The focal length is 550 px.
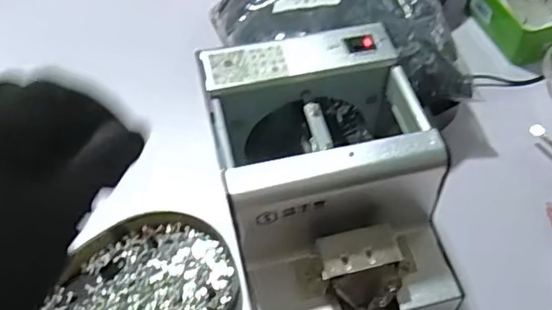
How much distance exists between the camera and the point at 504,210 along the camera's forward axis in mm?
436

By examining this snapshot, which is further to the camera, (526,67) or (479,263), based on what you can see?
(526,67)

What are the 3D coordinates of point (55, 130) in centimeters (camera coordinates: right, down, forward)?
(-9.0, -1.0, 23.7)

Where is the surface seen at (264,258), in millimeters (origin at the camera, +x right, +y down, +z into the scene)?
(-7, 63, 330)

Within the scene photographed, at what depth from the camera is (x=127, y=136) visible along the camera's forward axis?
0.263 metres

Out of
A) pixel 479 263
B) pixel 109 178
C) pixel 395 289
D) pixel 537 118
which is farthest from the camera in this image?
pixel 537 118

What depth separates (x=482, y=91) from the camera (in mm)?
513

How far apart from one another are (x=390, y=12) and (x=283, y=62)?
17.5 centimetres

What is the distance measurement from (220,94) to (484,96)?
0.288 m

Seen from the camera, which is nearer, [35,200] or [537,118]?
[35,200]

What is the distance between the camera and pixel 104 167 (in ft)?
0.829

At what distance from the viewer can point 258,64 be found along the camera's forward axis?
1.130 feet

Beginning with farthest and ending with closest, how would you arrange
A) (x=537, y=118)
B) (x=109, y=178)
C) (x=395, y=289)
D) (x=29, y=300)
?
(x=537, y=118) → (x=395, y=289) → (x=109, y=178) → (x=29, y=300)

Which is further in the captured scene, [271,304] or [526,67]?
[526,67]

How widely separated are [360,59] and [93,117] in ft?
0.560

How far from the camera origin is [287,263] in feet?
1.082

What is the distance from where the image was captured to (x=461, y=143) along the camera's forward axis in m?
0.477

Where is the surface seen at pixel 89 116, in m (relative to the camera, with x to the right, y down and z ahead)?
(-0.081, -0.016, 0.250)

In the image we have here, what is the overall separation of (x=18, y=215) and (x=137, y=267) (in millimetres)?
209

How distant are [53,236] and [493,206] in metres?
0.342

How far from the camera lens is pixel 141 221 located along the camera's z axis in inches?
17.20

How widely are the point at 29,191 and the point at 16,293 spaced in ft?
0.130

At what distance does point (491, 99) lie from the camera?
1.651ft
